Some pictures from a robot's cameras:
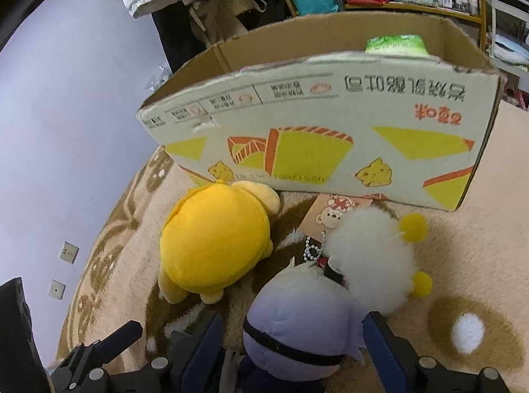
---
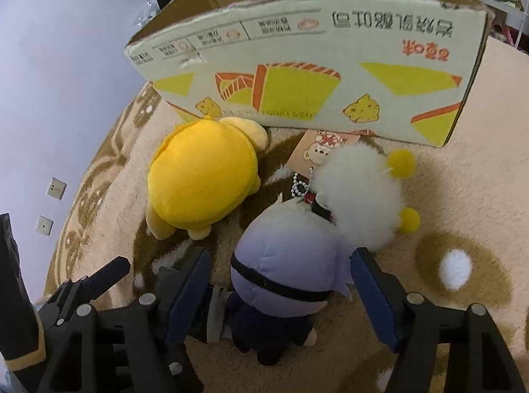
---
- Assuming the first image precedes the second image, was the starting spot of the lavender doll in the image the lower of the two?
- Yes
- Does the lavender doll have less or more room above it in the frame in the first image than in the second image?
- More
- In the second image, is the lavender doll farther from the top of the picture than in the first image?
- No
